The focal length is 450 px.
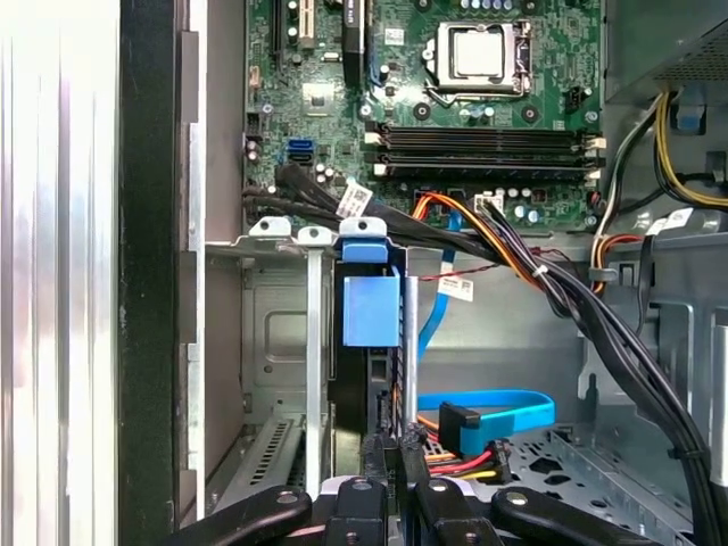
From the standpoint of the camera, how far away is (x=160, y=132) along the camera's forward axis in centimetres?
14.7

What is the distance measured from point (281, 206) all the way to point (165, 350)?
0.413 feet

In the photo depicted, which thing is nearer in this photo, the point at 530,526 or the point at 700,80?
the point at 530,526

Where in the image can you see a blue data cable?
[489,403]

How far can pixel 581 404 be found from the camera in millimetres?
328

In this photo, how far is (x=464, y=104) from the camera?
12.08 inches

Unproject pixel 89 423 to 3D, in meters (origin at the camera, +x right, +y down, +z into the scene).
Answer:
(-0.198, 0.105, 0.323)

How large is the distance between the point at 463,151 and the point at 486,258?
84mm

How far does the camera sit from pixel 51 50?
31.8 cm

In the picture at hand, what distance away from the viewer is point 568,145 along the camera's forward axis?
30.2 centimetres

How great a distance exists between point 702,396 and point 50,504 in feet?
1.381

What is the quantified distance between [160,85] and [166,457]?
4.86 inches

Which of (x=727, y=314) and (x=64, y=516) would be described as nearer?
(x=727, y=314)

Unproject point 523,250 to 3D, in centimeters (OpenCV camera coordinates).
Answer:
(9.2, -1.6, 25.6)

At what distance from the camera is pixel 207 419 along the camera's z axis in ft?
0.742

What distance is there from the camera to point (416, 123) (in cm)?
30.6

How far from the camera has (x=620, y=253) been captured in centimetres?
27.9

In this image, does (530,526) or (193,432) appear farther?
(193,432)

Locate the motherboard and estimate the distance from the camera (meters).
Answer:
(455, 102), 0.307 meters

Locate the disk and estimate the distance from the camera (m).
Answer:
(370, 342), 0.168 m
